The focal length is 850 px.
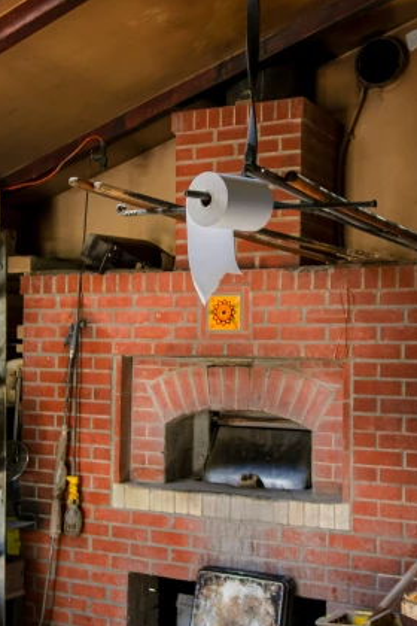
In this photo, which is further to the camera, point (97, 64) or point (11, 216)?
point (11, 216)

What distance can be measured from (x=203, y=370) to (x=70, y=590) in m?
1.27

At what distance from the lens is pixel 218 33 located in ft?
12.7

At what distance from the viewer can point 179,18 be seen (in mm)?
3668

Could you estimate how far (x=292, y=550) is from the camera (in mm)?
3664

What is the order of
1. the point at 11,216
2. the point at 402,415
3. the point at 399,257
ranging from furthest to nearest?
the point at 11,216 → the point at 399,257 → the point at 402,415

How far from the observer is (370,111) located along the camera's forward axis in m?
4.26

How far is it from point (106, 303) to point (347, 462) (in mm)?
1356

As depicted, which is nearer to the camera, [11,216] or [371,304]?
[371,304]

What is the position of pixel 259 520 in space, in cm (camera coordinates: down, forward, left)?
(92, 372, -23)

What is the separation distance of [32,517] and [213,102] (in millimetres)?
2285

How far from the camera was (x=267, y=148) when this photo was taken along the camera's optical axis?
3.92m

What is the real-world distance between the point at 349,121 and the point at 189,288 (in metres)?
1.24

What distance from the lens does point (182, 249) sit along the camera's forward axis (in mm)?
4045

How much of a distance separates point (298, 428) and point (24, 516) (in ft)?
4.69

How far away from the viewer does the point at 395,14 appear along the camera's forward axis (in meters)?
4.11

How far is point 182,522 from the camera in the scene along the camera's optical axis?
3863mm

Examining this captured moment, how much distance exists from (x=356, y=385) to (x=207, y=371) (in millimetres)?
729

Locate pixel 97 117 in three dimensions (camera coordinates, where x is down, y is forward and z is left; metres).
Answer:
(-1.00, 4.31, 0.57)

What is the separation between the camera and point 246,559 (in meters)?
3.74

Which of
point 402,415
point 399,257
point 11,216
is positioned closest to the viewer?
point 402,415

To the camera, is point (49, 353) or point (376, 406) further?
point (49, 353)

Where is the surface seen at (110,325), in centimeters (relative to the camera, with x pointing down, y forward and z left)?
(6, 405, 47)
